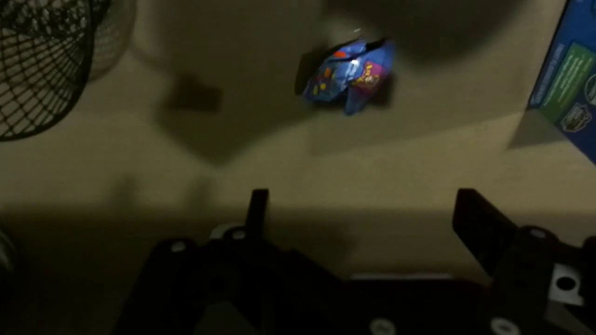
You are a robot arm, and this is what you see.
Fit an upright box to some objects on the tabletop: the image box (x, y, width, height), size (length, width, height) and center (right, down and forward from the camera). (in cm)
blue candy wrapper: [303, 40, 93, 75]; [7.0, 4.7, 3.1]; [4.0, -7.6, 27.4] cm

